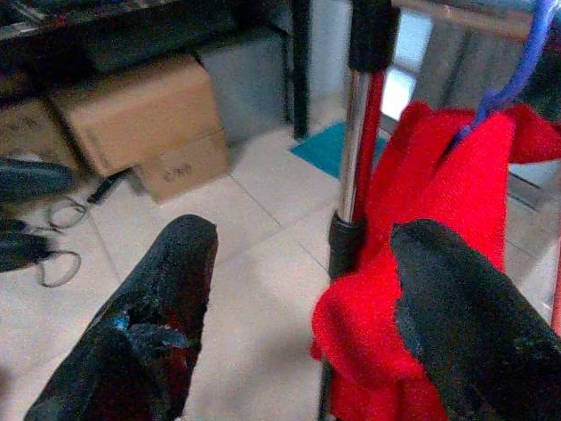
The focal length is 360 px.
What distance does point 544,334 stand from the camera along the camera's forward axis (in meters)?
0.06

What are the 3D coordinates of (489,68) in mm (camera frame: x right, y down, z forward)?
(540, -365, 907)

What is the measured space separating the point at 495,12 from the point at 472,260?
0.11 metres

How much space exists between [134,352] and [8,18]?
106.1 cm

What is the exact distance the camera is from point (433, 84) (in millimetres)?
1010

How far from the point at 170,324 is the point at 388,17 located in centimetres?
17.9

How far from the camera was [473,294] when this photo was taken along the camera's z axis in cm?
6.9

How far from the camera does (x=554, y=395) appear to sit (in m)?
0.05

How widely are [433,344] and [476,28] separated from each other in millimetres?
127

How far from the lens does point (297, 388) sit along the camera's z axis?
836 mm

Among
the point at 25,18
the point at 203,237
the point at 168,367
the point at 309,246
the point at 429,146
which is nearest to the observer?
the point at 168,367

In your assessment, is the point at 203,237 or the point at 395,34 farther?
the point at 395,34

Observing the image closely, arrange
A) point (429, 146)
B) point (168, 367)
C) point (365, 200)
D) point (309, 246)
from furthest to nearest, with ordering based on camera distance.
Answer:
point (309, 246)
point (365, 200)
point (429, 146)
point (168, 367)

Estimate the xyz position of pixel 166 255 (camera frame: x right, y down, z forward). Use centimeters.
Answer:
(-2.4, 1.0, 7.5)

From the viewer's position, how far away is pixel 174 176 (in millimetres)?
1257

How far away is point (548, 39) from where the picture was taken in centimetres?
12.3

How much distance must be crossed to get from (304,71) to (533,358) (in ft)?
4.43

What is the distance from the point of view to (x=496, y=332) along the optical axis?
6.3 cm

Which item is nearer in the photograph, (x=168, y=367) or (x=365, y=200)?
(x=168, y=367)

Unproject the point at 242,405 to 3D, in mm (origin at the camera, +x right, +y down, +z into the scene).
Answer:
(-88, 450, 821)

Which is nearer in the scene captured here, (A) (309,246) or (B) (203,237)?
(B) (203,237)

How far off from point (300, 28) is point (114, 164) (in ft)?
2.52

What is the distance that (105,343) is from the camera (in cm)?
5.8
